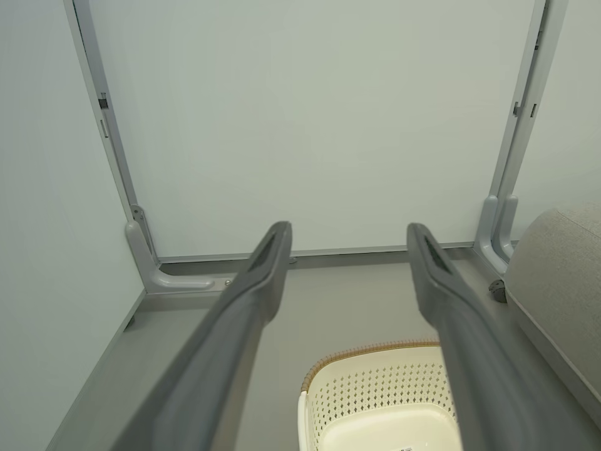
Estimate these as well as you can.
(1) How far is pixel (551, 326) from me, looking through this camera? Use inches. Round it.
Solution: Estimated at 20 inches.
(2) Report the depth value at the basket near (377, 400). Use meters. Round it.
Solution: It's about 0.54 meters away.
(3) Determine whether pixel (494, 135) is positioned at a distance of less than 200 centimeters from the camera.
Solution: yes
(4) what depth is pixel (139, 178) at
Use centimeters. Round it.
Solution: I'd say 78 centimeters.
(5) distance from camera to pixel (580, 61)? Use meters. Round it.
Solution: About 0.65 meters.
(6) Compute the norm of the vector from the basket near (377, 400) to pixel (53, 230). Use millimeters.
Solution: Around 598 millimeters, point to point.
